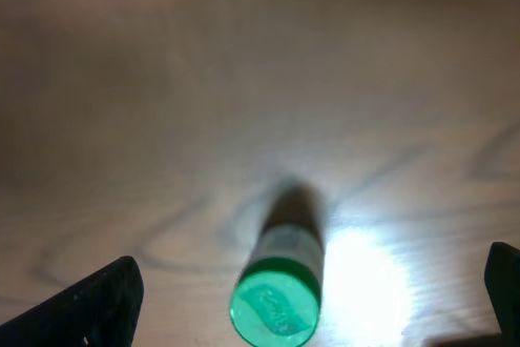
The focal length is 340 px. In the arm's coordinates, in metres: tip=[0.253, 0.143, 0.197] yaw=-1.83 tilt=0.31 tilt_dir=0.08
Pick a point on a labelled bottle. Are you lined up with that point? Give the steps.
Labelled bottle: at (274, 305)
Going straight down, the gripper lands at: (332, 164)
Gap right in the picture ≈ -0.034 m
Gap up in the picture ≈ -0.086 m
Picture right, in the arm's axes = (cos(yaw), sin(yaw)) = (cos(-1.83), sin(-1.83)) = (-0.256, -0.967)
Picture up, in the arm's axes = (-sin(yaw), cos(yaw)) = (0.967, -0.256)
Move = gap right × picture right + gap up × picture up = -0.034 × (-0.256, -0.967) + (-0.086) × (0.967, -0.256) = (-0.074, 0.055) m
New position = tip + move = (0.253, 0.143) + (-0.074, 0.055) = (0.179, 0.198) m
Length of the move = √((-0.074)² + 0.055²) = 0.092 m
Lined up (within 0.02 m)? 0.092 ≥ 0.02, so no
